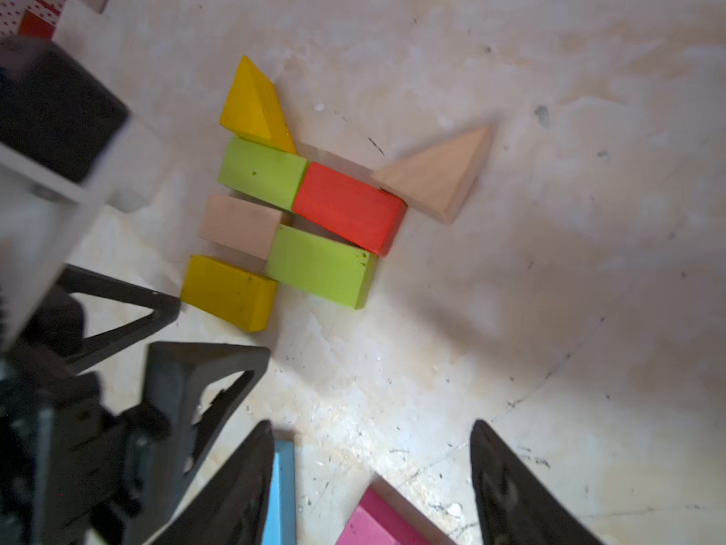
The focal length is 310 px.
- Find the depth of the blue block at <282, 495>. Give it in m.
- 0.171 m.
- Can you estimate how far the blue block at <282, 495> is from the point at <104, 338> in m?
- 0.133 m.
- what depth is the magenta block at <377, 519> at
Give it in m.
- 0.150 m.
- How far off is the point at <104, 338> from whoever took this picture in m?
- 0.180 m.
